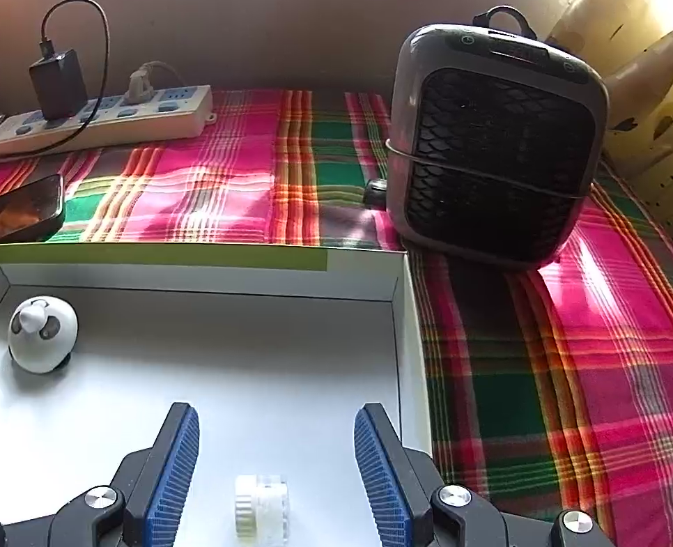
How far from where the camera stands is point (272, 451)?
163 millimetres

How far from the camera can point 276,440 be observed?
16.6 cm

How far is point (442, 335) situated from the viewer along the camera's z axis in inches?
8.48

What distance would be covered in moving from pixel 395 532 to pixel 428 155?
0.18 m

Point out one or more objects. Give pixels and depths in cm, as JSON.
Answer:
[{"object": "small heater", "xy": [496, 146], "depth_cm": 19.9}]

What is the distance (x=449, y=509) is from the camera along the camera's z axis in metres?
0.07

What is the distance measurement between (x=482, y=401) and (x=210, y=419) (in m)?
0.12

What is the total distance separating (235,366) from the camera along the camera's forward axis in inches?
7.47

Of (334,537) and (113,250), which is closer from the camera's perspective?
(334,537)

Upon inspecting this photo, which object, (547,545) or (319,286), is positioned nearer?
(547,545)

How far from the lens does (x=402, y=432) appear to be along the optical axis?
171mm

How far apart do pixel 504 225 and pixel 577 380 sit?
0.305 ft

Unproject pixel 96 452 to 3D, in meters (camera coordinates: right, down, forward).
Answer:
(-0.102, 0.077, 0.151)

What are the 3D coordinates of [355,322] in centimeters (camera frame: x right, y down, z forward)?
(1.0, 2.4, 21.2)

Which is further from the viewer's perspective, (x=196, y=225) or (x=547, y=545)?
(x=196, y=225)

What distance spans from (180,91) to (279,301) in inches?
10.97

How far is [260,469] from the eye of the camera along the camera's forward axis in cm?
15.7

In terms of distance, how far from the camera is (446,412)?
18.4 cm
